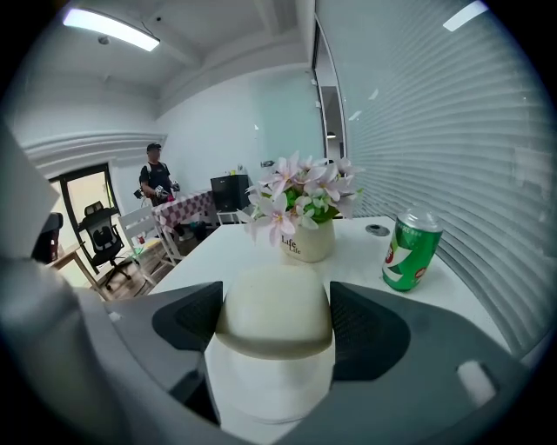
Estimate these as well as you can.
What distance separates the point at (183, 184) from the camera in millimetres? Leave out the unit. Answer: 2204
In the actual world, the point at (326, 251) is how far from the point at (207, 119) in millimetres? Leave out the unit. Answer: 2559
Is it the case that the checked tablecloth is closer to the camera than the point at (191, 131)? (yes/no) Answer: yes
